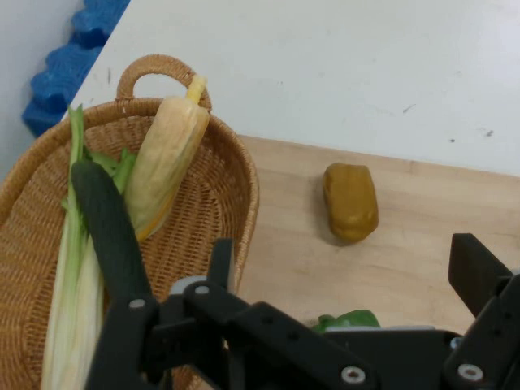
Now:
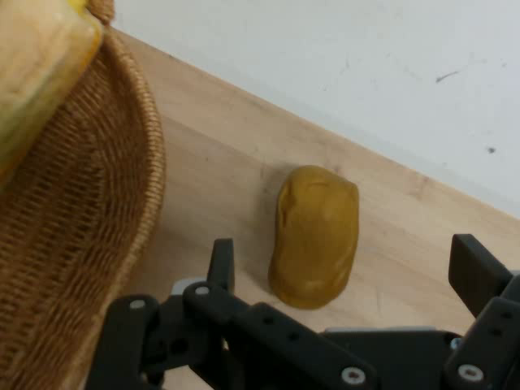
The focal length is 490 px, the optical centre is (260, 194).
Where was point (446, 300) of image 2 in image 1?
[447, 225]
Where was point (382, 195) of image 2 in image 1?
[387, 176]
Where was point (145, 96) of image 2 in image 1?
[237, 139]
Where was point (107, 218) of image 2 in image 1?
[226, 223]
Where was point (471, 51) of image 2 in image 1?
[419, 91]
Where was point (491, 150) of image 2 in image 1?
[452, 140]
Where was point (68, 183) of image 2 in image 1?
[200, 210]
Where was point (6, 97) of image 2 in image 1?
[171, 152]
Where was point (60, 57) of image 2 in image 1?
[194, 127]
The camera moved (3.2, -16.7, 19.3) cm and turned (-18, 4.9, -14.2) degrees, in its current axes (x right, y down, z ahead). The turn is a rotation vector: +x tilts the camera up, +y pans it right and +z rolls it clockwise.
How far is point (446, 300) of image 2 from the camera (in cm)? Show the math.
Same point in image 1: (447, 225)
Lens distortion: small
Corrected for the turn = (447, 225) rotated by (18, -4.9, 14.2) degrees = (409, 111)
Disparity in y = 111 - 300 = -189 px
Pixels from centre = 111 - 194 = -83 px
Depth = (focal length * move down - pixels from centre * move ahead) / disparity = (490 * (-16.7) - (-83) * 19.3) / (-189) = (-8183 - (-1601.9)) / (-189) = -6581.1 / (-189) = 34.8 cm
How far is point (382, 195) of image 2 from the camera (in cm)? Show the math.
Same point in image 1: (387, 176)
Lens distortion: small
Corrected for the turn = (387, 176) rotated by (18, -4.9, 14.2) degrees = (369, 47)
Disparity in y = 47 - 195 = -148 px
Pixels from centre = 47 - 194 = -147 px
Depth = (focal length * move down - pixels from centre * move ahead) / disparity = (490 * (-16.7) - (-147) * 19.3) / (-148) = (-8183 - (-2837.1)) / (-148) = -5345.9 / (-148) = 36.1 cm
